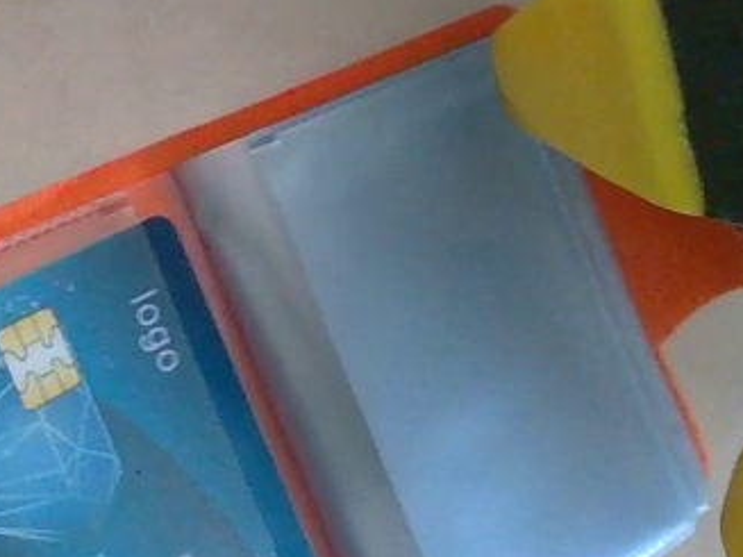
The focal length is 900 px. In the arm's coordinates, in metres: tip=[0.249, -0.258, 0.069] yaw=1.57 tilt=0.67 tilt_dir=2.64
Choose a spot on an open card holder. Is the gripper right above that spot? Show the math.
Open card holder: at (439, 369)
Spot straight below the gripper: (183, 435)
Offset right in the image ≈ 0.041 m
Offset up in the image ≈ 0.008 m
Image right, in the arm's axes = (cos(yaw), sin(yaw)) = (cos(1.57), sin(1.57)) = (0.001, 1.000)
Image up, in the arm's axes = (-sin(yaw), cos(yaw)) = (-1.000, 0.001)
Move = offset right · image right + offset up · image up = 0.041 · (0.001, 1.000) + 0.008 · (-1.000, 0.001) = (-0.008, 0.041) m
Goal = tip + move = (0.249, -0.258) + (-0.008, 0.041) = (0.241, -0.217) m
Length of the move = √((-0.008)² + 0.041²) = 0.042 m
Lined up (within 0.02 m)? 0.042 ≥ 0.02, so no
